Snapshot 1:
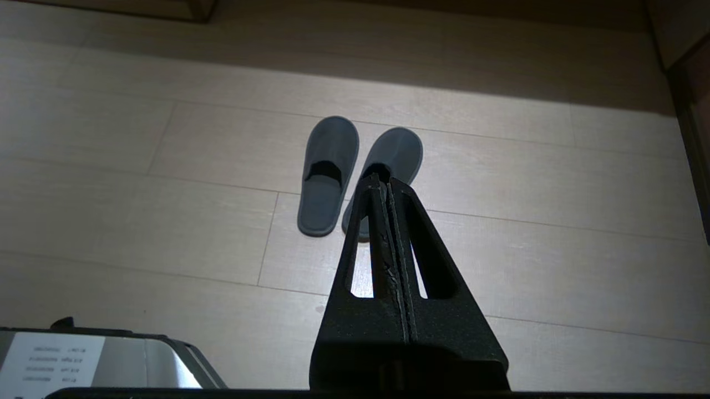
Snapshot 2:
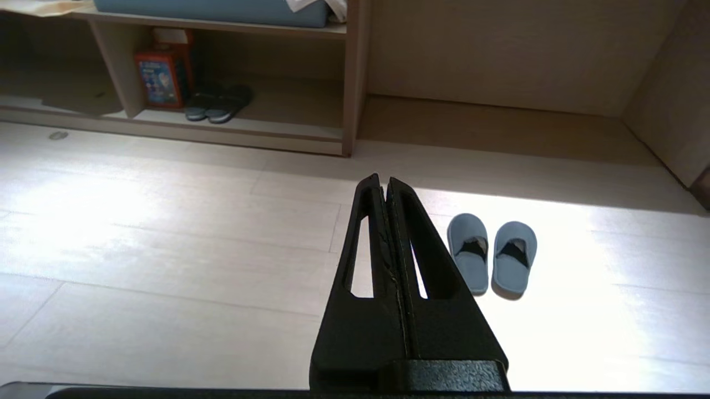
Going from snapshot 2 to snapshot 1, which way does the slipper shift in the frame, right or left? left
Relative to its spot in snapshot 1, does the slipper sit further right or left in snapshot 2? right
